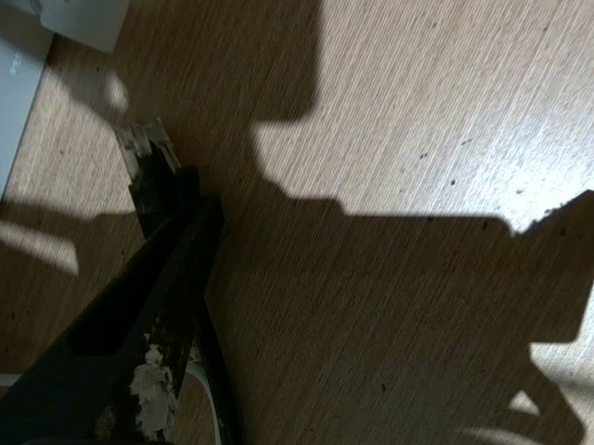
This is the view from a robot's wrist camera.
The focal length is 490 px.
Q: Okay, the spot at column 368, row 326 versus the spot at column 150, row 321: which one's closer to the camera?
a. the spot at column 368, row 326 b. the spot at column 150, row 321
A: b
Q: What's the camera depth reading for the spot at column 556, row 177?
a. 26.5cm b. 17.7cm c. 11.9cm
A: c
Q: how far away is the spot at column 134, row 65 from the camera in this shot
a. 13.7cm b. 24.5cm c. 7.6cm
A: a
